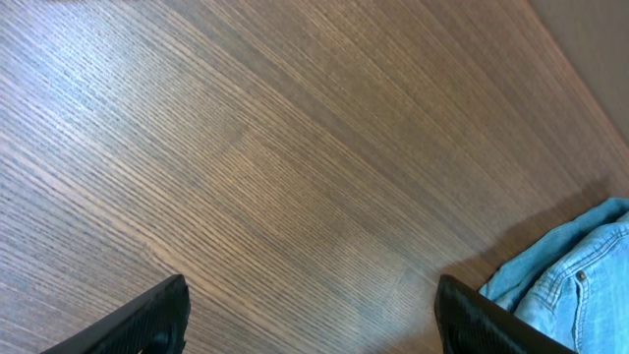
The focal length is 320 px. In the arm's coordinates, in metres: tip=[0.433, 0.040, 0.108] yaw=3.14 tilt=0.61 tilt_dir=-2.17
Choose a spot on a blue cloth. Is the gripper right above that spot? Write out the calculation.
Blue cloth: at (560, 285)
Going straight down, the gripper lands at: (245, 235)
Gap right in the picture ≈ 0.280 m
Gap up in the picture ≈ -0.056 m
Picture right, in the arm's axes = (cos(yaw), sin(yaw)) = (cos(3.14), sin(3.14)) = (-1.000, 0.002)
Picture up, in the arm's axes = (-sin(yaw), cos(yaw)) = (-0.002, -1.000)
Move = gap right × picture right + gap up × picture up = 0.280 × (-1.000, 0.002) + (-0.056) × (-0.002, -1.000) = (-0.280, 0.057) m
Target = tip + move = (0.433, 0.040) + (-0.280, 0.057) = (0.153, 0.097) m
Distance to move = √((-0.280)² + 0.057²) = 0.286 m
Lined up (within 0.02 m)? 0.286 ≥ 0.02, so no
